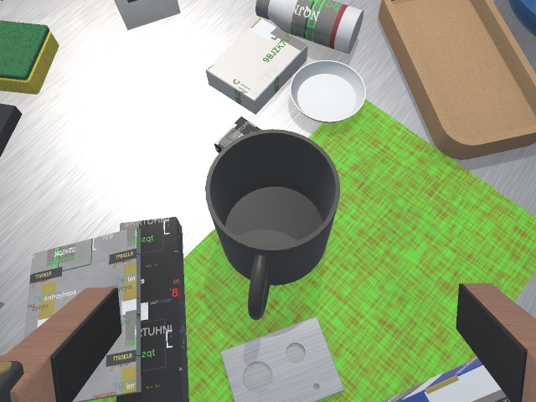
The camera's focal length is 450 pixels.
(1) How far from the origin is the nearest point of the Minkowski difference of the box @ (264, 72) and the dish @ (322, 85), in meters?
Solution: 0.008
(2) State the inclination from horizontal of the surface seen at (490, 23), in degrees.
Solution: 90
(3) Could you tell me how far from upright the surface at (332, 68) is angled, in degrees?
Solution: 31
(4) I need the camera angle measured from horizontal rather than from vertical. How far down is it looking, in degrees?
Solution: 65
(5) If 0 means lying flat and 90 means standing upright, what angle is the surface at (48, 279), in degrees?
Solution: 18
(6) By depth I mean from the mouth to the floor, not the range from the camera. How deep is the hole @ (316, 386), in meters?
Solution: 0.004
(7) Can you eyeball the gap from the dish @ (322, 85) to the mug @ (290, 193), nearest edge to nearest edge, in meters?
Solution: 0.067
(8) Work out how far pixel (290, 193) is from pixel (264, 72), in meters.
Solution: 0.123
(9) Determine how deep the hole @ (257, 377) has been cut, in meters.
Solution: 0.004
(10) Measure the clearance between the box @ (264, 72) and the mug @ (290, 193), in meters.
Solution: 0.078
